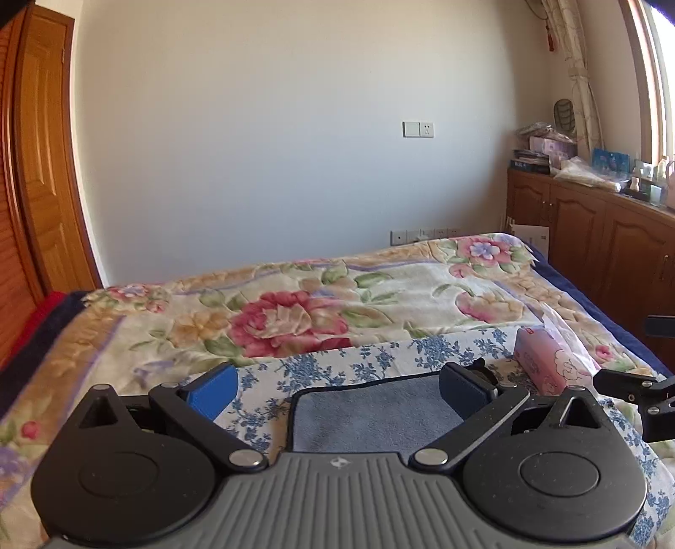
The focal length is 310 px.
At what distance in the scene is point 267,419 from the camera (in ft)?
1.313

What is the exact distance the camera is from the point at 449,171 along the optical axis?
1.561m

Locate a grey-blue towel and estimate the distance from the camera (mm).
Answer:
[376, 414], 389 mm

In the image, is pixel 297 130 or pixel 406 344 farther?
pixel 297 130

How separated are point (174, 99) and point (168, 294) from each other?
110.6 cm

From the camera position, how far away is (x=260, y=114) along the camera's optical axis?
1.319 m

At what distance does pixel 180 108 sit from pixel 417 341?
1.537m

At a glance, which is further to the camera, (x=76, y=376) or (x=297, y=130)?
(x=297, y=130)

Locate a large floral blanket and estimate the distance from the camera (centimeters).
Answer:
[295,313], 70.1 centimeters

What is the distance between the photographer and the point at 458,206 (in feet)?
5.421

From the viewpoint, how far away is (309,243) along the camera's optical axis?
1647 millimetres

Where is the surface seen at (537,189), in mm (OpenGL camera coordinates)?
(1035, 544, -1358)

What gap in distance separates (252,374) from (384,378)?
21.4cm

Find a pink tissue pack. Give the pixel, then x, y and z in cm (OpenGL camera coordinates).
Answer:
(544, 359), at (29.2, -9.5, -37.4)

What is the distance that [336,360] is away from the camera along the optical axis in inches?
20.06

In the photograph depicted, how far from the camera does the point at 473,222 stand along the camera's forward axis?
5.576 feet

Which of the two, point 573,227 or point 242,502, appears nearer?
point 242,502

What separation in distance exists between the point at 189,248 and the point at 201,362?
4.037 ft

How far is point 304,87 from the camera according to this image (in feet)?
4.227

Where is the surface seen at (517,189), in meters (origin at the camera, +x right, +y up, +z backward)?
(1.015, 0.595, -1.537)
